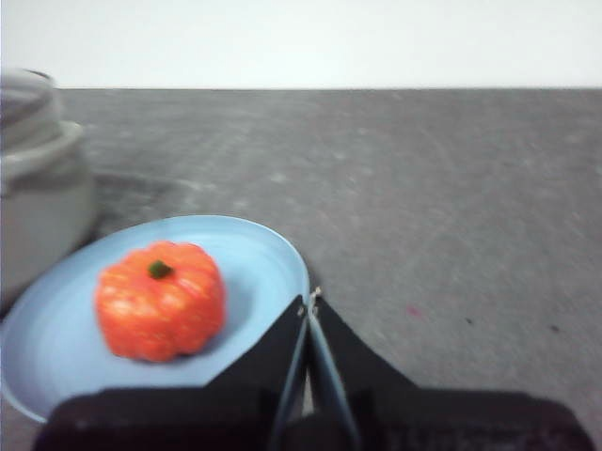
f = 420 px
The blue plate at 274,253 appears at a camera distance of 34 cm.
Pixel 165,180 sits 49 cm from the camera.
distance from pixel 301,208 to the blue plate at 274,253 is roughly 9 cm
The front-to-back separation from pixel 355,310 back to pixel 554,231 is 6 cm.
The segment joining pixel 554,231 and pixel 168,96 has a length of 67 cm.
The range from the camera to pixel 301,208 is 42 cm.
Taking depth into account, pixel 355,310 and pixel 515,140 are 35 cm apart.
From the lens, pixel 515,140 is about 52 cm away.
